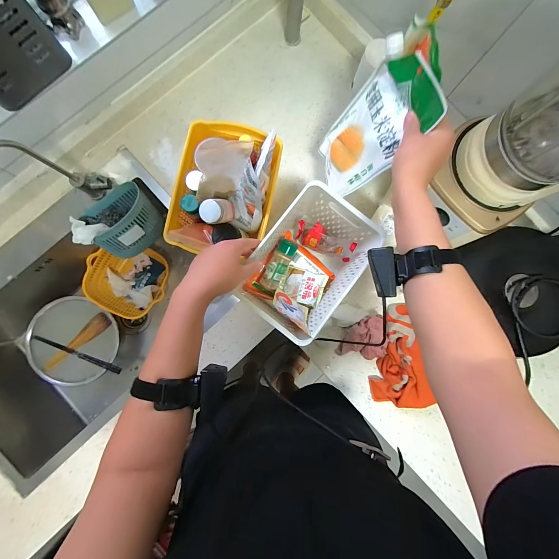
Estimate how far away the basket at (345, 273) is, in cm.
56.0
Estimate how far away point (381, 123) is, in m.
0.457
